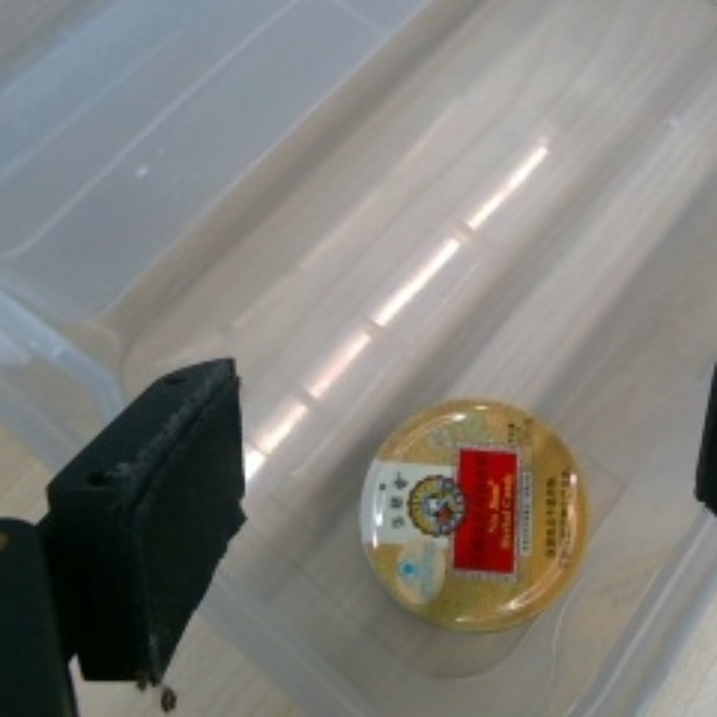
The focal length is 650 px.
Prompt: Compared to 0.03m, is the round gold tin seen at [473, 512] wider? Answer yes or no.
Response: Yes.

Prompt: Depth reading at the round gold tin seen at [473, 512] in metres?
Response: 0.20m.

